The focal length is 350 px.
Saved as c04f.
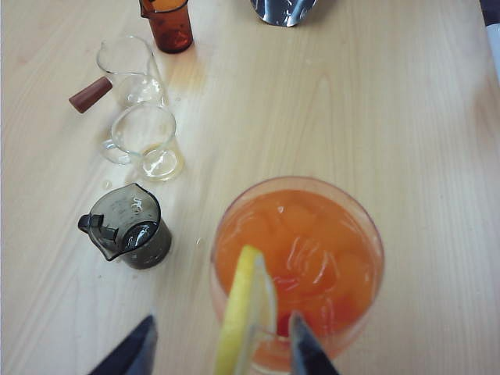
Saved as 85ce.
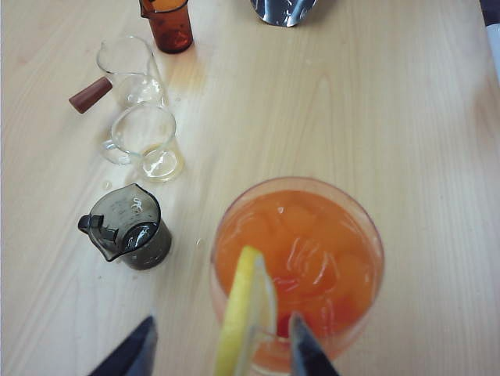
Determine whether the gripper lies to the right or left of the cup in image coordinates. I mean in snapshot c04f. right
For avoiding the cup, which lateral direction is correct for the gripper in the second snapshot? right
